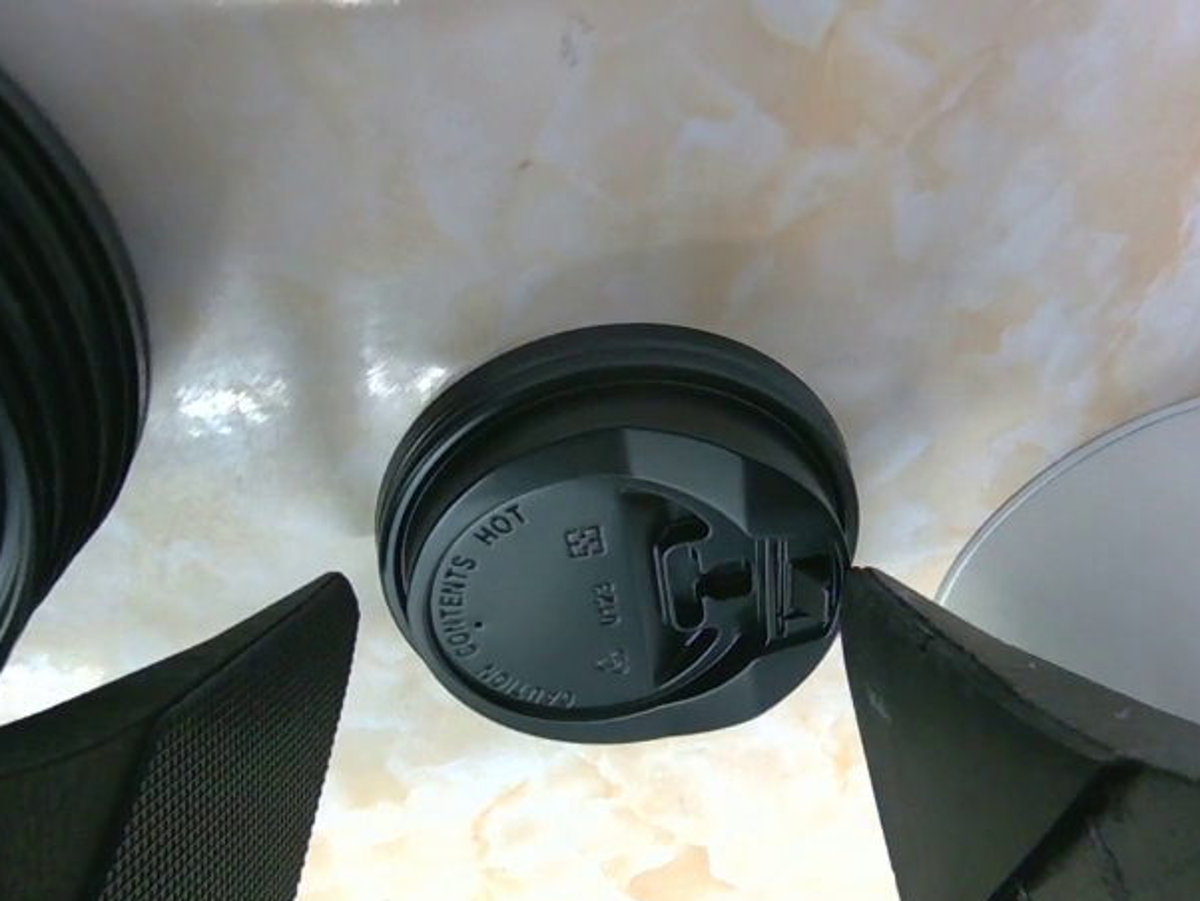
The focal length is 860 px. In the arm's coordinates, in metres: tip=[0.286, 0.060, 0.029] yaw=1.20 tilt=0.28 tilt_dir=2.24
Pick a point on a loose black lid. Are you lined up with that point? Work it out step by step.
Loose black lid: at (616, 563)
Spot straight below the gripper: (596, 590)
Gap right in the picture ≈ 0.003 m
Gap up in the picture ≈ 0.012 m
Picture right, in the arm's axes = (cos(yaw), sin(yaw)) = (cos(1.20), sin(1.20)) = (0.362, 0.932)
Picture up, in the arm's axes = (-sin(yaw), cos(yaw)) = (-0.932, 0.362)
Move = gap right * picture right + gap up * picture up = 0.003 * (0.362, 0.932) + 0.012 * (-0.932, 0.362) = (-0.010, 0.007) m
Goal = tip + move = (0.286, 0.060) + (-0.010, 0.007) = (0.276, 0.067) m
Distance to move = sqrt((-0.010)^2 + 0.007^2) = 0.012 m
Lined up (within 0.02 m)? 0.012 < 0.02, so yes
